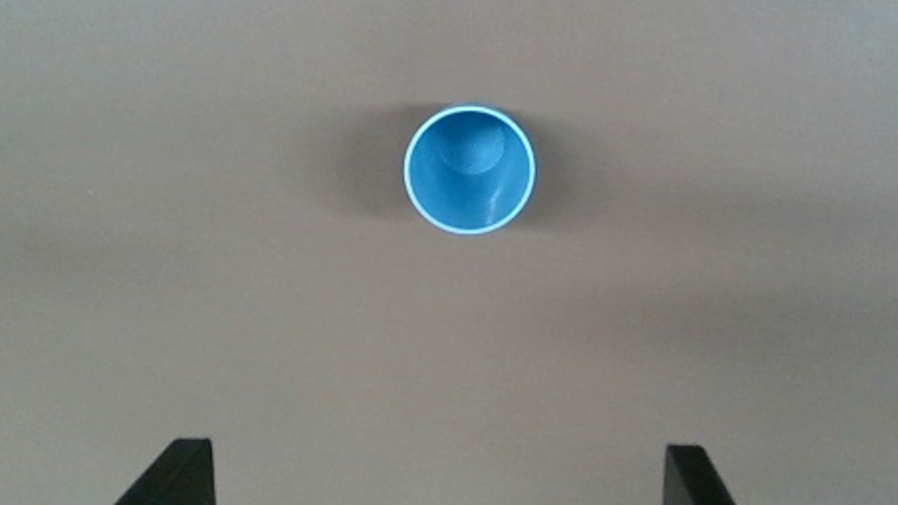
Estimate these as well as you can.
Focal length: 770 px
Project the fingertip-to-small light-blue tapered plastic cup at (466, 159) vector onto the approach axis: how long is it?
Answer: Estimated 15.9 inches.
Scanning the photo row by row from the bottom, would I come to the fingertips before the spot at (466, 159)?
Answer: Yes.
